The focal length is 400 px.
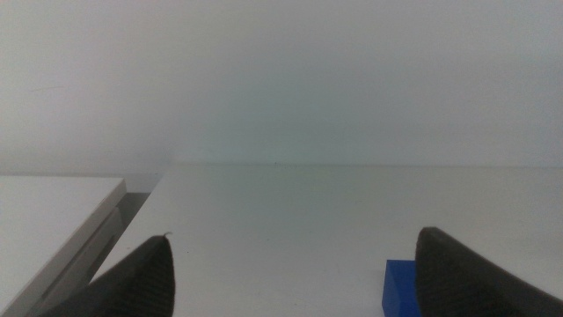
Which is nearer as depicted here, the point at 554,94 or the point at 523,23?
the point at 523,23

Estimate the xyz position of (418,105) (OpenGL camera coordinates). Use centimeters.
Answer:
(20.8, 8.1, -60.5)

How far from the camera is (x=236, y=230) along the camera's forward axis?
1.569 feet

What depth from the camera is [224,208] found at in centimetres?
52.5

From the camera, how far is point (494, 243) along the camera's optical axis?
0.455 meters

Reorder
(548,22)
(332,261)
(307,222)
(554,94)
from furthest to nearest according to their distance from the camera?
(554,94) → (548,22) → (307,222) → (332,261)

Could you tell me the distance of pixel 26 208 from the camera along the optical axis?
1.705ft

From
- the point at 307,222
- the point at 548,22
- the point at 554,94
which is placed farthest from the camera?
the point at 554,94

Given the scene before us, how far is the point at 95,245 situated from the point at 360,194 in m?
0.356

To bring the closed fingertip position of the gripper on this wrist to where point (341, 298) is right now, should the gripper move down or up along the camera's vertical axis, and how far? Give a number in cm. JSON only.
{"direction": "down", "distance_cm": 10.0}

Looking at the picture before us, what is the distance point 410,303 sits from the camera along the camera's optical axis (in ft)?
1.026

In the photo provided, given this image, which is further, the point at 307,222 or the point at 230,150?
the point at 230,150

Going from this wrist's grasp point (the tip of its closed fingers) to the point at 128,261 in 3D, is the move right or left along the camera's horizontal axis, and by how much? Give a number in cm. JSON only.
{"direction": "left", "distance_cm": 4.2}

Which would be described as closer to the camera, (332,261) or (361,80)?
(332,261)

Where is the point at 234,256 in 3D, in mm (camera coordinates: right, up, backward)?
(-51, -106, -433)

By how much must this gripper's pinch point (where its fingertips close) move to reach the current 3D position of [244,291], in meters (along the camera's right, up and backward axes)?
(-0.040, -0.097, -0.265)

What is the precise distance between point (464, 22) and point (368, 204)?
28.6 centimetres

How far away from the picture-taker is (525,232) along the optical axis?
18.70 inches

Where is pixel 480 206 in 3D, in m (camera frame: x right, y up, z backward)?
(0.264, -0.063, -0.531)

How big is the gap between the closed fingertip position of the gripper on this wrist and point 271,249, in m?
0.333

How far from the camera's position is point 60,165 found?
2.181ft

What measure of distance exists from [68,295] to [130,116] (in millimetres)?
284

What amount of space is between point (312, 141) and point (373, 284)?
0.288 meters

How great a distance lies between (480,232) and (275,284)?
26.0cm

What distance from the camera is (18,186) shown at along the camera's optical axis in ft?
1.887

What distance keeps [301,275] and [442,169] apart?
1.119ft

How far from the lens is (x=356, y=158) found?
2.114 feet
